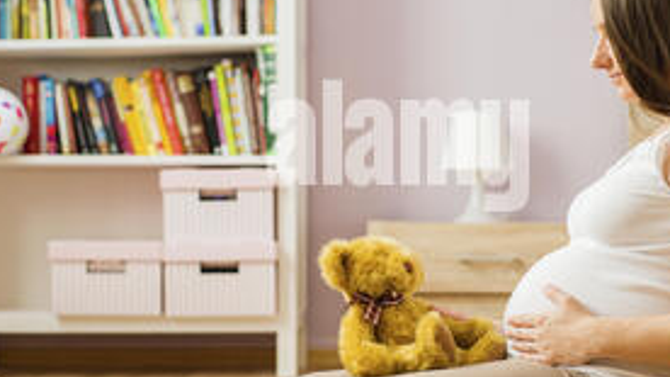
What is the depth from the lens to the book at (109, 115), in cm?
278.5
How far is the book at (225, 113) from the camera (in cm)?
275.4
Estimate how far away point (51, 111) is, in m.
2.781
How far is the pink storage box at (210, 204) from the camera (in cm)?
263.3
